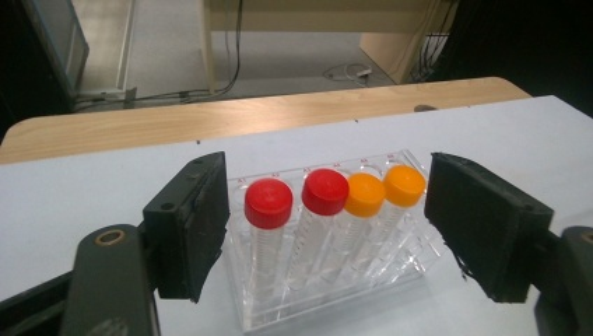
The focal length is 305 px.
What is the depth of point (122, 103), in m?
1.47
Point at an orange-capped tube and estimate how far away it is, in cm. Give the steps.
Position in the image: (365, 193)
Opposite edges: (363, 217), (367, 174)
Apparent size = √((367 − 363)² + (217 − 174)²) = 43 px
Actual size ≈ 2.1 cm
Distance = focal length × actual size / apparent size = 305 × 2.1 / 43 = 14.9 cm
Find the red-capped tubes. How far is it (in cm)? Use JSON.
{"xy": [269, 203], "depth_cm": 12.7}
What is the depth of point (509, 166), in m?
0.37
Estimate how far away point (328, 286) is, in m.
0.22
